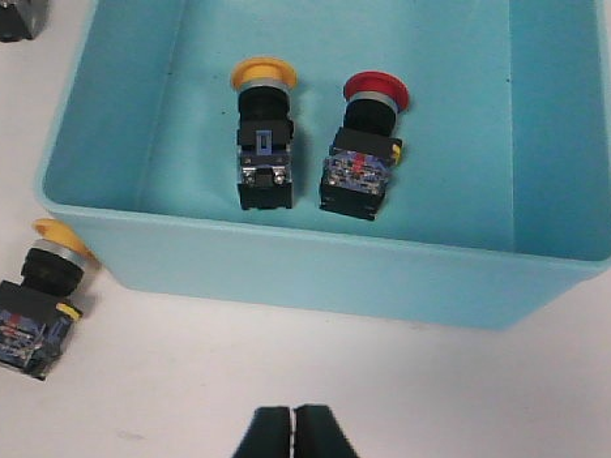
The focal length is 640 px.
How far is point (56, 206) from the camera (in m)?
0.260
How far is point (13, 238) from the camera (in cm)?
37.0
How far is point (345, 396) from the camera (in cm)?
34.2
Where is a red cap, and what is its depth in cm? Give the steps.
Position in the image: (385, 84)
Edges: (348, 82), (409, 95)
Size in the image = √((409 − 348)² + (95 − 82)²) = 62 px
True size ≈ 3.7 cm
Depth = focal length × true size / size in the image = 640 × 3.7 / 62 = 38.2 cm
